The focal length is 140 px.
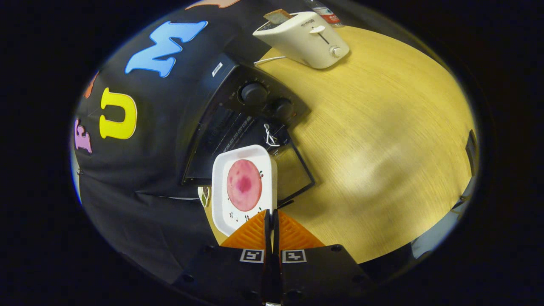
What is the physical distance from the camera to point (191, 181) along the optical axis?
0.931ft

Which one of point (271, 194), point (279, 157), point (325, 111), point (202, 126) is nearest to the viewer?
point (271, 194)

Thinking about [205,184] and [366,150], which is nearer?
[366,150]

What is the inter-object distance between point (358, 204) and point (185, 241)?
0.82 meters

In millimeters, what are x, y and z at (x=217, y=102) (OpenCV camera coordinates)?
(-78, -81, 160)

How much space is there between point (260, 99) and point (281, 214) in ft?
0.55

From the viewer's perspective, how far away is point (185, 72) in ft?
1.16

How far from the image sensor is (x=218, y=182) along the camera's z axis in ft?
0.71

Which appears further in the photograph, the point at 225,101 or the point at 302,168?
the point at 302,168

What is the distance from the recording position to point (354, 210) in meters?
0.18

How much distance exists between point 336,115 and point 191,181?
368mm

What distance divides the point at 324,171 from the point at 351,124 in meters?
0.11

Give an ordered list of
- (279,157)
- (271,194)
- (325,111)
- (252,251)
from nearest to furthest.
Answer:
1. (252,251)
2. (271,194)
3. (325,111)
4. (279,157)

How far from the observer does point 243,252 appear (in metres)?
0.06

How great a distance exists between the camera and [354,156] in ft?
0.67

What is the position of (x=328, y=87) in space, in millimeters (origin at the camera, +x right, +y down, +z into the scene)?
(117, -173, 254)

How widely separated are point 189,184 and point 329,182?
312 millimetres

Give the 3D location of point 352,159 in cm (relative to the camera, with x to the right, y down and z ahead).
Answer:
(13.0, 0.9, 20.6)

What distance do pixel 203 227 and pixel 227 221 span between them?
0.63m

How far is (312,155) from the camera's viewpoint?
10.24 inches

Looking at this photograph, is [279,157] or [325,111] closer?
[325,111]

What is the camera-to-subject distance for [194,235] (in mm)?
520

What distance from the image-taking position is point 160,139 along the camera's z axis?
48.8cm
